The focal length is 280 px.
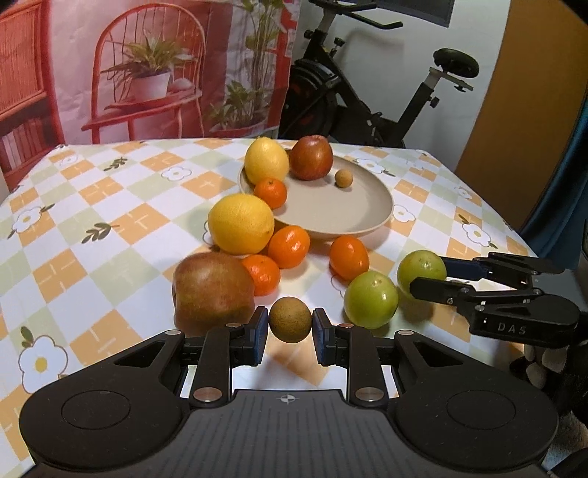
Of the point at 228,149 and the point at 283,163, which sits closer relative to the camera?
the point at 283,163

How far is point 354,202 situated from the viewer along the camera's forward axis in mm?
354

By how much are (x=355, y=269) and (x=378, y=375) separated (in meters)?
0.178

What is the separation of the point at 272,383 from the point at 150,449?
0.153 m

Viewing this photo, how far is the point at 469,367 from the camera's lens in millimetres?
64

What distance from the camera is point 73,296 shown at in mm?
194

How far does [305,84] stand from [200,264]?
133.1cm

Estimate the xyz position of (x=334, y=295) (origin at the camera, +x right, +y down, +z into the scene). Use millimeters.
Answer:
(43, 41, 246)

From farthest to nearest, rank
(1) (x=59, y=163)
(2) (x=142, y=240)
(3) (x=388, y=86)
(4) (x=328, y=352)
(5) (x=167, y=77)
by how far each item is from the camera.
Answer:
1. (3) (x=388, y=86)
2. (5) (x=167, y=77)
3. (1) (x=59, y=163)
4. (2) (x=142, y=240)
5. (4) (x=328, y=352)

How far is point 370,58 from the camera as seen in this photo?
118.4 centimetres

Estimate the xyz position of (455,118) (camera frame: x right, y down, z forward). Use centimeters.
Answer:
(85.8, -67.1, 109.9)

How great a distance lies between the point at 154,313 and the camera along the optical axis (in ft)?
0.668

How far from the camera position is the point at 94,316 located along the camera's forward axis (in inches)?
7.38

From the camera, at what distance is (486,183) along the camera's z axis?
2.340ft

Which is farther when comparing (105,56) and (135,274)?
(105,56)

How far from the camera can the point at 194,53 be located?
0.722m

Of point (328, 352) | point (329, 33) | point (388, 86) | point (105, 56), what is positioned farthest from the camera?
point (388, 86)

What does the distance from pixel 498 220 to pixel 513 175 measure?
0.430 m

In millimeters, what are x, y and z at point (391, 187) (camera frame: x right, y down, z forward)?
(167, -99, 414)

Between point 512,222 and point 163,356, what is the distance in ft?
3.359

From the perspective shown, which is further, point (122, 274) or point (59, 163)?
point (59, 163)

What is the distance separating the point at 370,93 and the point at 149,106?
3.763 feet

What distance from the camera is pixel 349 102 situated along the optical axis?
114.9 centimetres
